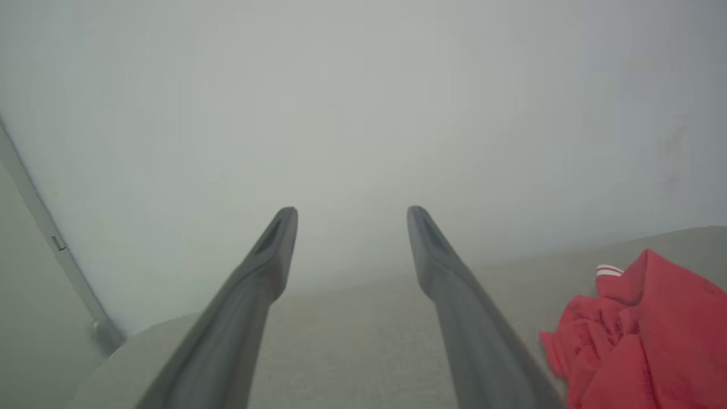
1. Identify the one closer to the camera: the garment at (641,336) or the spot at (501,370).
the spot at (501,370)
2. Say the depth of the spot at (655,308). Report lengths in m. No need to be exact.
0.21 meters
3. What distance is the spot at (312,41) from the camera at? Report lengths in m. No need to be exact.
0.50 meters
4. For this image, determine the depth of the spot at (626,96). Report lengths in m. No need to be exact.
0.55 meters
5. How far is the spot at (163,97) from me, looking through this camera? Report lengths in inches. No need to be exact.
20 inches
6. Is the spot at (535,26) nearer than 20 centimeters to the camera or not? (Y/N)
N
